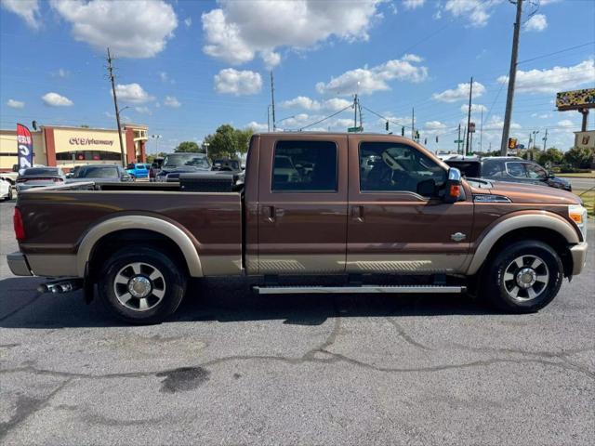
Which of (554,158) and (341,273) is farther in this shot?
(554,158)

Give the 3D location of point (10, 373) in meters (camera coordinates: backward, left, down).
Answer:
(-3.16, 2.32, 1.22)

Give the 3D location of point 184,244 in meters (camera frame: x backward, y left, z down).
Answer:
(-3.89, 1.12, 0.22)

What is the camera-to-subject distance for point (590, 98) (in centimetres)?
6006

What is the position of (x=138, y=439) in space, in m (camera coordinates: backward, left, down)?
(-2.42, 0.99, 1.34)

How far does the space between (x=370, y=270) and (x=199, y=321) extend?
1.91m

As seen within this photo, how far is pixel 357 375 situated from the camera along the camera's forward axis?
3.14 metres

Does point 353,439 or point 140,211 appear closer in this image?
point 353,439

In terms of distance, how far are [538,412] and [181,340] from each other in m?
2.98

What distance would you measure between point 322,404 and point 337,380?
34 centimetres

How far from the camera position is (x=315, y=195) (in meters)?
3.96

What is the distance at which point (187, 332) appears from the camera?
3961mm

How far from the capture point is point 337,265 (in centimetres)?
409

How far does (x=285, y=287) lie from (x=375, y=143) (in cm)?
176

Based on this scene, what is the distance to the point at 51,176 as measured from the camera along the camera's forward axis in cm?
1515

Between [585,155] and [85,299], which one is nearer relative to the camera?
[85,299]

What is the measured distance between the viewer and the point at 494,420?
8.54 feet

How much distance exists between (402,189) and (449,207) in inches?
20.7

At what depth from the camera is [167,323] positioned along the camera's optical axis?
13.7 ft

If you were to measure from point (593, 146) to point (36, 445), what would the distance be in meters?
67.4

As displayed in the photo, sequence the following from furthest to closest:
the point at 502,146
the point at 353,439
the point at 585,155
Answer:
the point at 585,155 > the point at 502,146 > the point at 353,439

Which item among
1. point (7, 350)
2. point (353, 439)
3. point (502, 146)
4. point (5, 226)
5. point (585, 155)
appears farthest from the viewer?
point (585, 155)

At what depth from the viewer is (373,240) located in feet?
13.3
